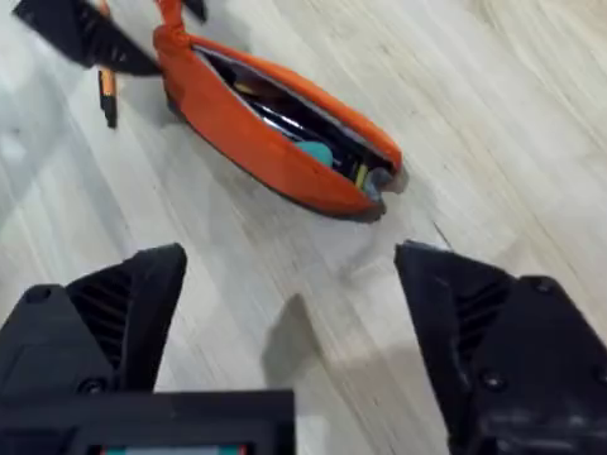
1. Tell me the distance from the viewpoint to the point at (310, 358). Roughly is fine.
It's 37 cm away.
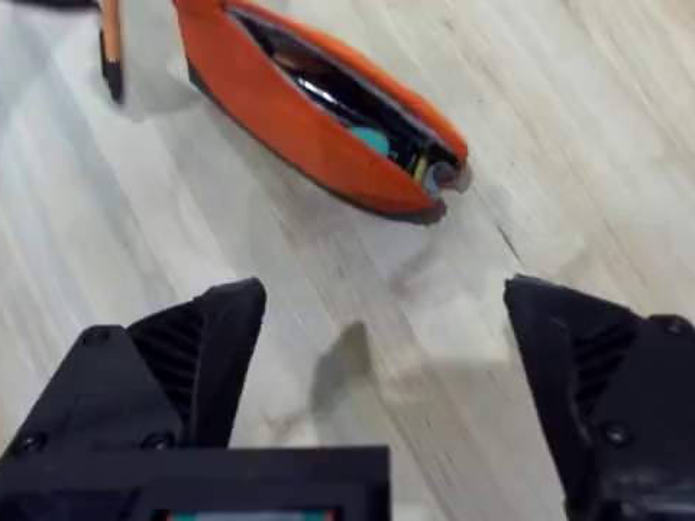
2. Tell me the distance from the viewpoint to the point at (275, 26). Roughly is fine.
It's 31 cm away.
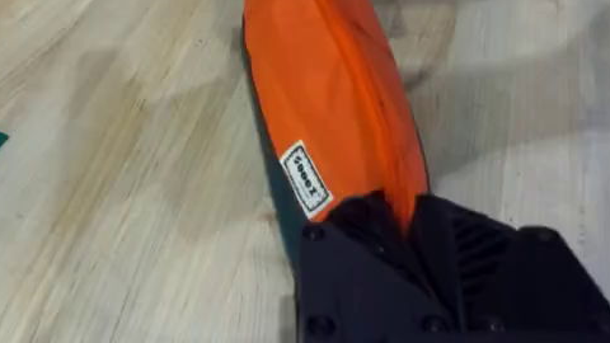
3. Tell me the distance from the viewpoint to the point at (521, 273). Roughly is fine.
It's 12 cm away.
